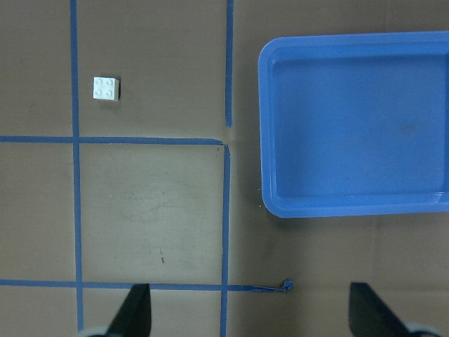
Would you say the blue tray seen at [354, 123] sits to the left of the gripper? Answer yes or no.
No
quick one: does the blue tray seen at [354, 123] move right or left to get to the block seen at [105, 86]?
left
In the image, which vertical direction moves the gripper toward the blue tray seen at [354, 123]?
up
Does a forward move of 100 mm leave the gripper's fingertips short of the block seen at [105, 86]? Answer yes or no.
Yes
